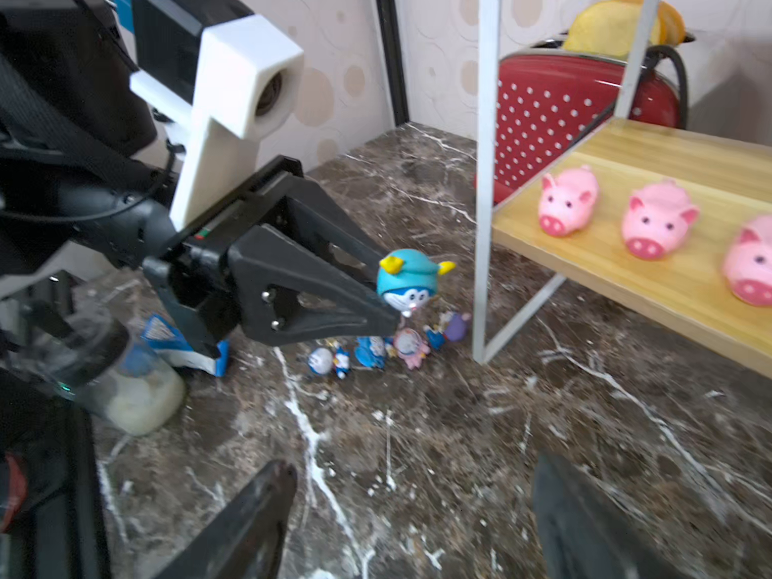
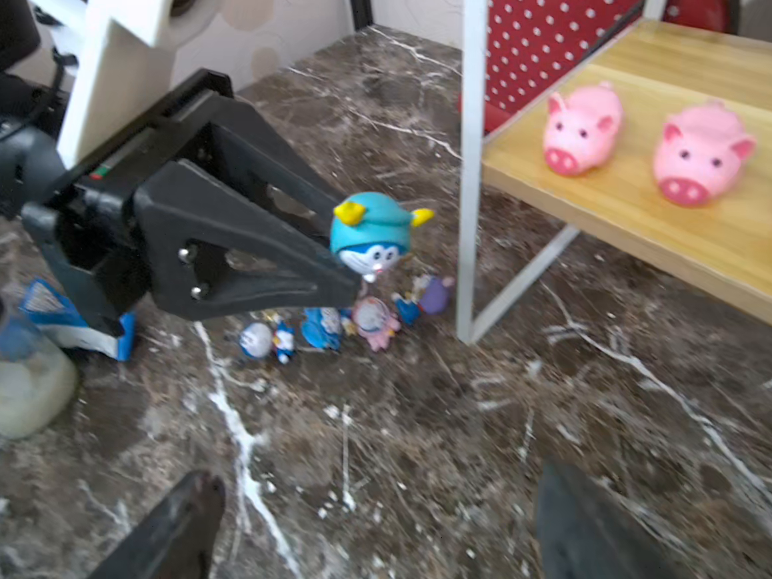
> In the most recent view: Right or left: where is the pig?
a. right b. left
a.
